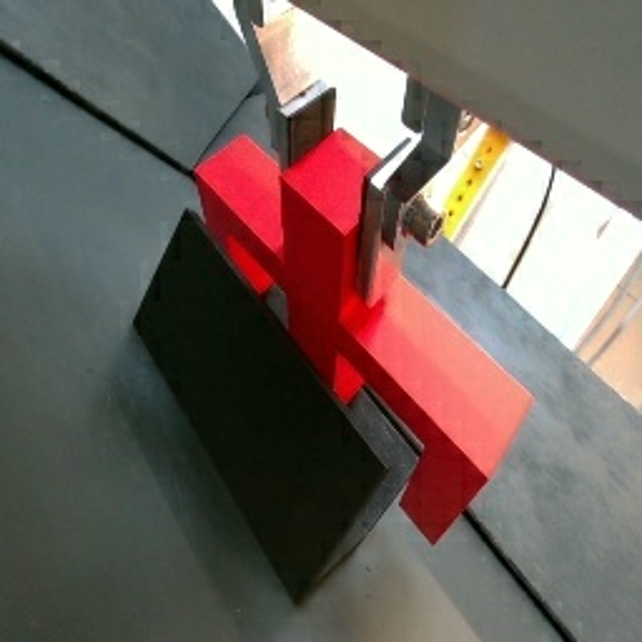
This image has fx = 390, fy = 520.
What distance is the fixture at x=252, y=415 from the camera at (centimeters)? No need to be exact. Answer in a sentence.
The fixture at x=252, y=415 has a depth from the camera of 15 cm.
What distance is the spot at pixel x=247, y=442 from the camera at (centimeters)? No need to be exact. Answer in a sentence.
The spot at pixel x=247, y=442 has a depth from the camera of 15 cm.
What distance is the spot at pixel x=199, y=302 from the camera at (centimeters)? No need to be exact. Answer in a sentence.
The spot at pixel x=199, y=302 has a depth from the camera of 16 cm.
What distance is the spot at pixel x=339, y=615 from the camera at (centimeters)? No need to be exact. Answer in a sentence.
The spot at pixel x=339, y=615 has a depth from the camera of 14 cm.
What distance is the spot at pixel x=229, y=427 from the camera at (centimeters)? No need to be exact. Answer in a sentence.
The spot at pixel x=229, y=427 has a depth from the camera of 15 cm.
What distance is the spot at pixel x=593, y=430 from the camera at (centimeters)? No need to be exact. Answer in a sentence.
The spot at pixel x=593, y=430 has a depth from the camera of 36 cm.
